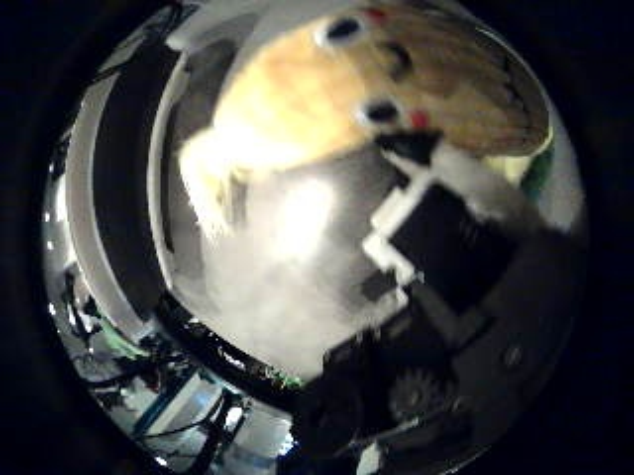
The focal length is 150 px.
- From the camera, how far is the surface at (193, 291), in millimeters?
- 176 mm
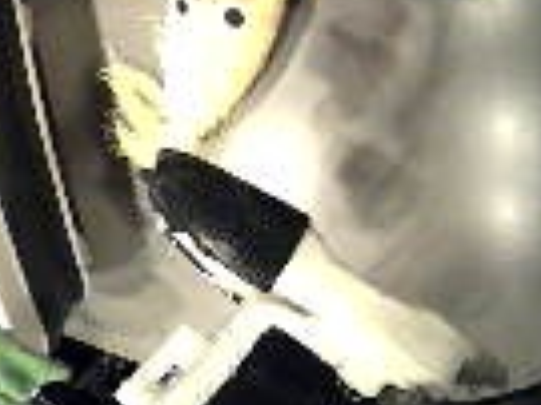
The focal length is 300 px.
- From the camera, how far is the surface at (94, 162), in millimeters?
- 212 mm
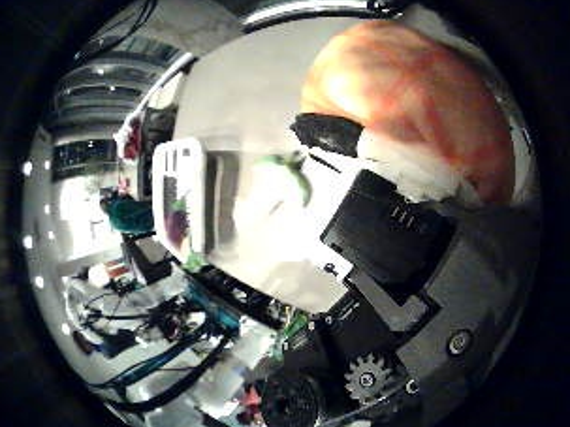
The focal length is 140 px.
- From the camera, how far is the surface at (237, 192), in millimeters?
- 395 mm
